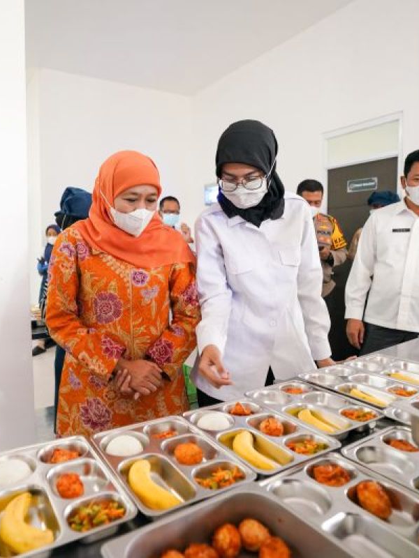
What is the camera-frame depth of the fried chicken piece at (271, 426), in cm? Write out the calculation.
Edge pixels: (258, 427), (284, 427)
True span across the line of sight: about 7.2 cm
Apparent span = 284 - 258 = 26 px
Focal length: about 390 px
Distance from the camera = focal length * true span / apparent span = 390 * 7.2 / 26 = 108.0 cm
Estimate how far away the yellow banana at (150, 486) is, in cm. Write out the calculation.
Edge pixels: (132, 462), (173, 508)
True span across the line of sight: about 12.5 cm
Apparent span = sqrt((173 - 132)^2 + (508 - 462)^2) = 62 px
Distance from the camera = focal length * true span / apparent span = 390 * 12.5 / 62 = 78.6 cm
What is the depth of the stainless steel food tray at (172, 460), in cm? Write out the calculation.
Edge pixels: (90, 439), (255, 478)
True span across the line of sight: about 39.9 cm
Apparent span = sqrt((255 - 90)^2 + (478 - 439)^2) = 170 px
Distance from the camera = focal length * true span / apparent span = 390 * 39.9 / 170 = 91.5 cm
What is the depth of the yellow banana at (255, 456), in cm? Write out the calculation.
Edge pixels: (237, 432), (271, 470)
True span across the line of sight: about 12.5 cm
Apparent span = sqrt((271 - 237)^2 + (470 - 432)^2) = 51 px
Distance from the camera = focal length * true span / apparent span = 390 * 12.5 / 51 = 95.6 cm
